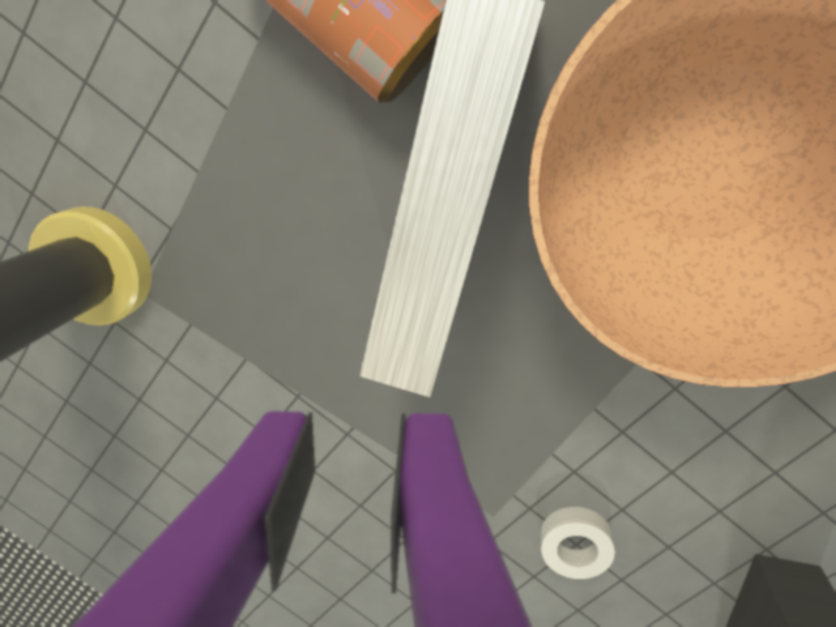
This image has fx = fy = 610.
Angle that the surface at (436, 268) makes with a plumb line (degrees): 90
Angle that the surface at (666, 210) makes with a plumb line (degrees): 90
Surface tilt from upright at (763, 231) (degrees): 55
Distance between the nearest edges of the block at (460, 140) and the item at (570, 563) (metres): 0.19
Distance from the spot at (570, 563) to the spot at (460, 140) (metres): 0.37
